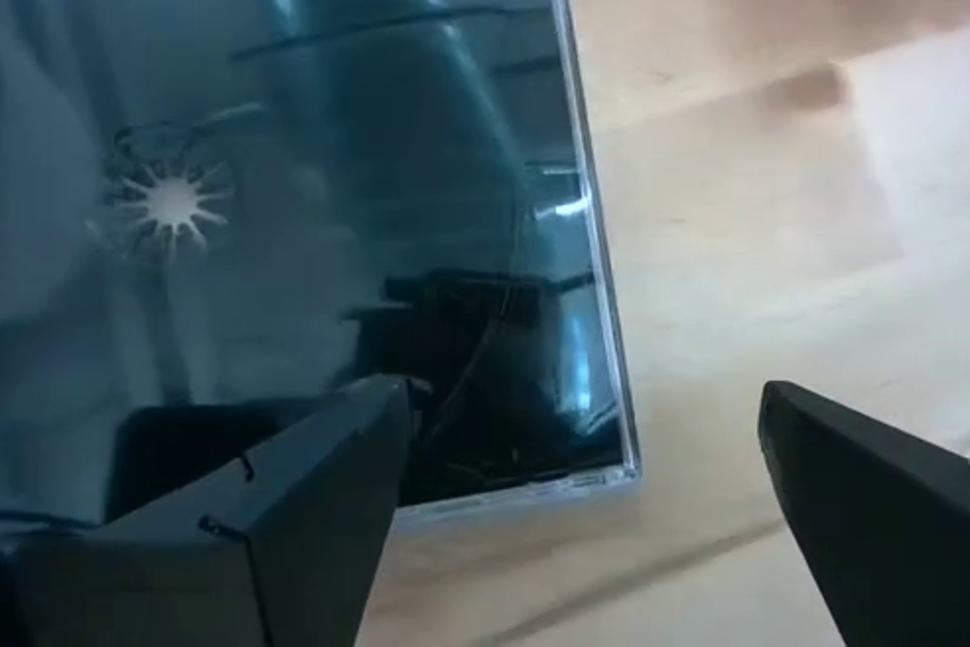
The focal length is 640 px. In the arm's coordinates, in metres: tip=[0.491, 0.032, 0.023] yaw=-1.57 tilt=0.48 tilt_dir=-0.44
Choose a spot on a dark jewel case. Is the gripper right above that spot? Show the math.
Dark jewel case: pixel (288, 194)
Going straight down, the gripper lands at: (582, 407)
Gap right in the image ~ -0.052 m
Gap up in the image ~ 0.039 m
Image right, in the arm's axes = (cos(yaw), sin(yaw)) = (cos(-1.57), sin(-1.57)) = (0.001, -1.000)
Image up, in the arm's axes = (-sin(yaw), cos(yaw)) = (1.000, 0.001)
Move = gap right * image right + gap up * image up = -0.052 * (0.001, -1.000) + 0.039 * (1.000, 0.001) = (0.039, 0.052) m
New position = tip + move = (0.491, 0.032) + (0.039, 0.052) = (0.530, 0.084) m
Distance to move = sqrt(0.039**2 + 0.052**2) = 0.065 m
Lined up (within 0.02 m)? 0.065 >= 0.02, so no
